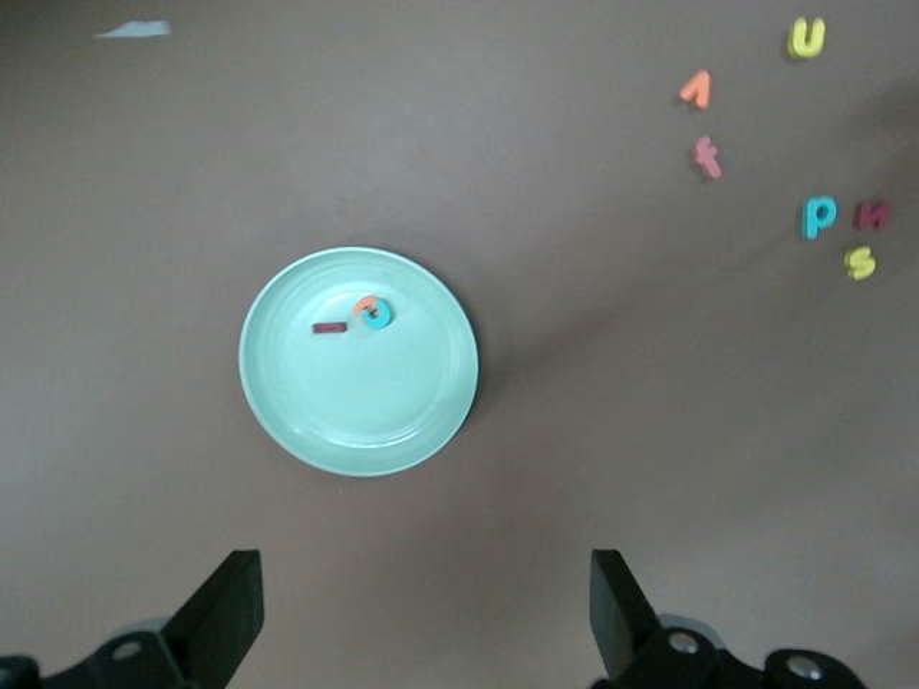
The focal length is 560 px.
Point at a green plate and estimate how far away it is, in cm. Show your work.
Pixel: (358, 409)
Endpoints: (239, 361), (478, 361)
Size in pixels = 478 − 239 = 239 px
Real size ≈ 19.9 cm
Depth = focal length × real size / size in pixels = 560 × 19.9 / 239 = 46.6 cm
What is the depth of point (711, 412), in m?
0.50
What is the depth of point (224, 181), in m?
0.45
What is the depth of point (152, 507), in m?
0.52
